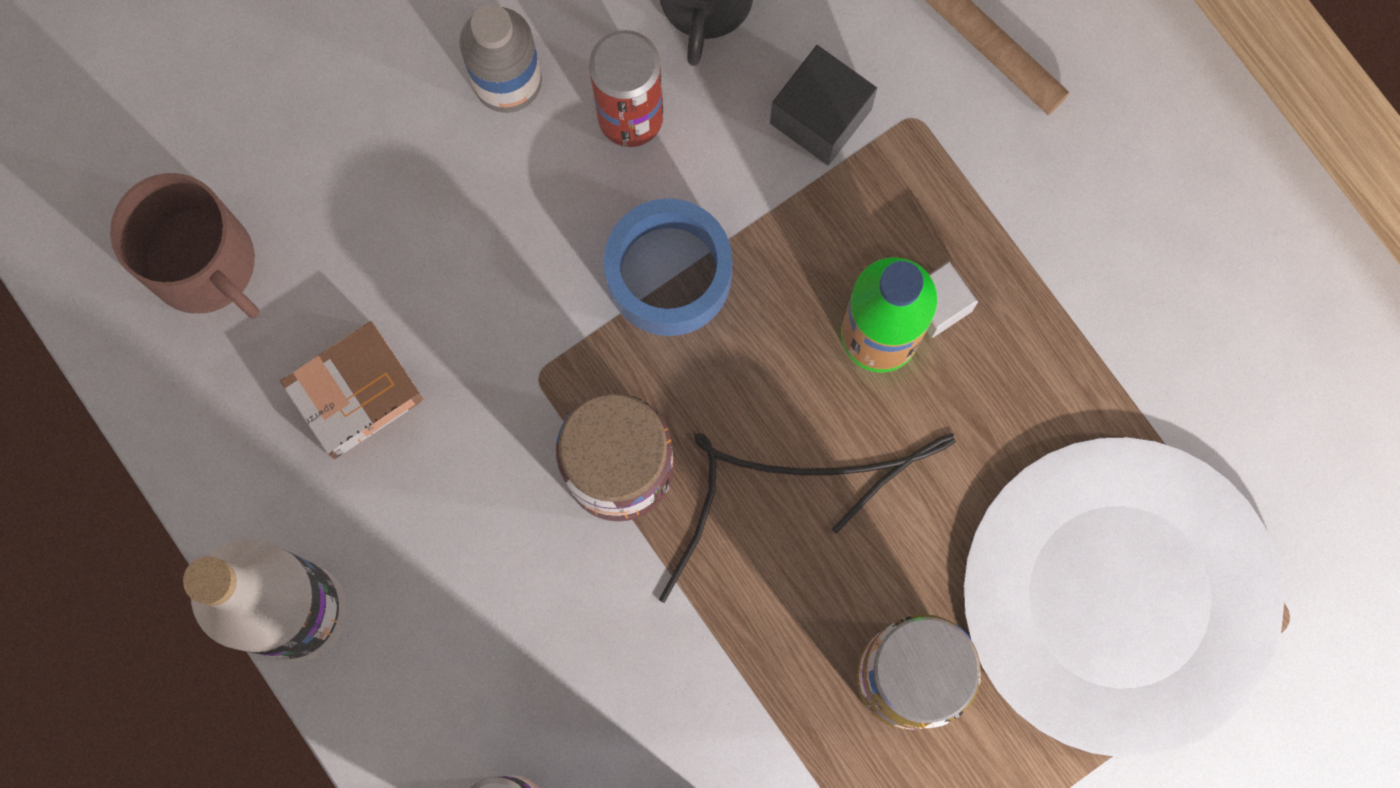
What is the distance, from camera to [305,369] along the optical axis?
1.61 meters

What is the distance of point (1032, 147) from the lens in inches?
65.75

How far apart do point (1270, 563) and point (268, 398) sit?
0.79 meters

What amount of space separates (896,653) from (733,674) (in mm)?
183

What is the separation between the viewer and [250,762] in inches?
96.00

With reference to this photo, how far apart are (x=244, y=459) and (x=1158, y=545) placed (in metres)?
0.71

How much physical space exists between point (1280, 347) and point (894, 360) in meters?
0.31

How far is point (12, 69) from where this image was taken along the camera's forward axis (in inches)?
66.24

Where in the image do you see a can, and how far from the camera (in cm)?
(627, 88), 153.9 cm

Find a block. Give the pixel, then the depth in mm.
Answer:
[822,105], 1615 mm

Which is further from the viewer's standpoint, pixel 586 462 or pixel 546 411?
pixel 546 411

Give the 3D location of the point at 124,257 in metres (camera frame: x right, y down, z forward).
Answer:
(-0.434, -0.103, 1.572)

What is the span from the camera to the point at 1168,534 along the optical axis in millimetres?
1613

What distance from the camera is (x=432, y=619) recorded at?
160.7 cm

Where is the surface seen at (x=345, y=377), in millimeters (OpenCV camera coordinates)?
(-274, -13, 1611)

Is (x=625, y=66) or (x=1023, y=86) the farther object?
(x=1023, y=86)

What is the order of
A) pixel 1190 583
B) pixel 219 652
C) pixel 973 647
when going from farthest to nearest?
1. pixel 219 652
2. pixel 1190 583
3. pixel 973 647

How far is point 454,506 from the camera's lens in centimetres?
162.2

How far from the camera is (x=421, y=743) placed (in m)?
1.59
